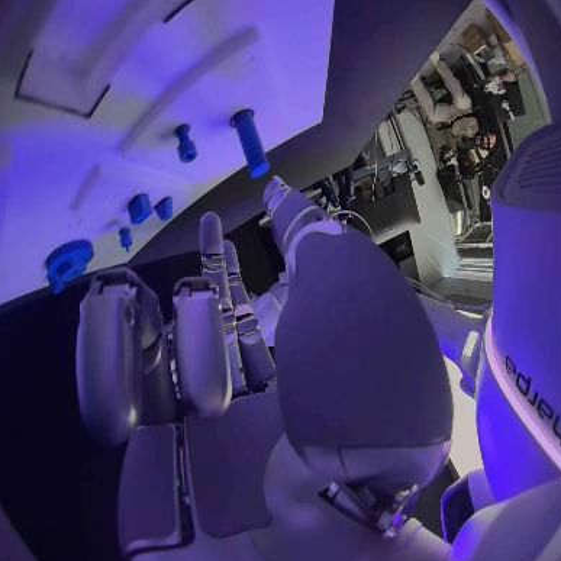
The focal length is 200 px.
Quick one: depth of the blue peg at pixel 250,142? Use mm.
Approximately 132 mm.
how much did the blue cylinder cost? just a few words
can't tell from a photo
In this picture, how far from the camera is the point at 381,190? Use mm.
Approximately 1255 mm.
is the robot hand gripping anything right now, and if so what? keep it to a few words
no, it doesn't seem to be gripping anything
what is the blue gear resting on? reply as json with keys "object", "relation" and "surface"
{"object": "blue gear", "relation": "on", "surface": "white table"}
